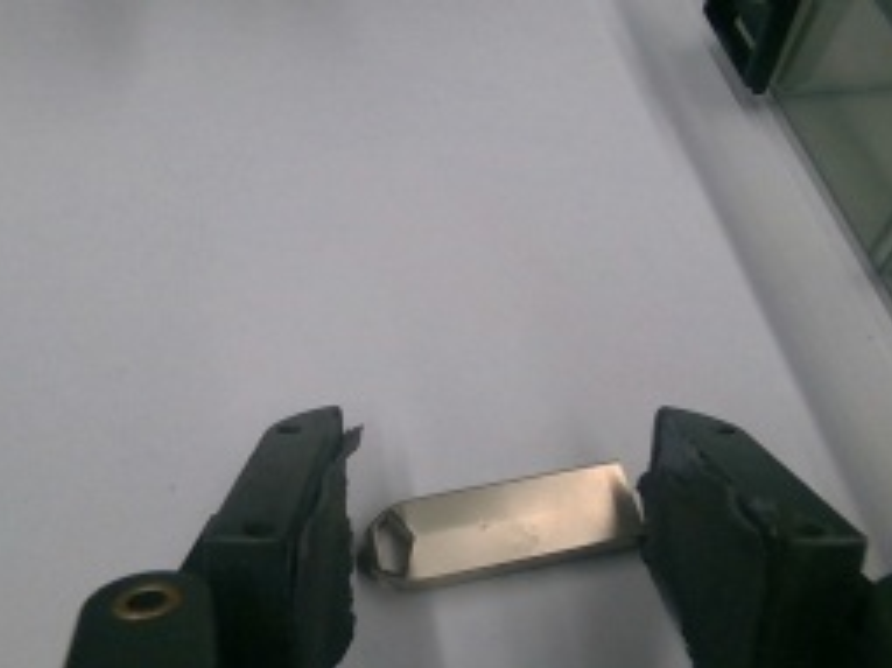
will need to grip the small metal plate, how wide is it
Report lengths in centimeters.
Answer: 1.2 cm
